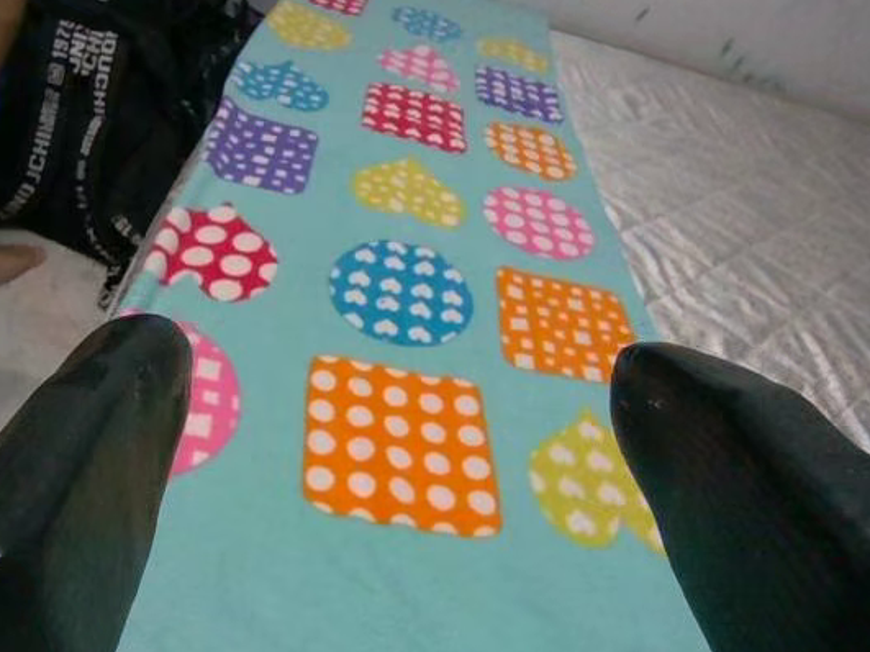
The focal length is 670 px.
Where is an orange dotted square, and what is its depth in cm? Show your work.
Location: (397, 439)
Edge pixels: (306, 433), (492, 460)
Span in the image = sqrt((492 - 306)^2 + (460 - 433)^2) = 188 px
Actual span ≈ 13.4 cm
Depth = focal length * actual span / span in the image = 670 * 13.4 / 188 = 47.8 cm
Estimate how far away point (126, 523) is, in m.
0.077
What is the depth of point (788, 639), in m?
0.065
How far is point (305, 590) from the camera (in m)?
0.375
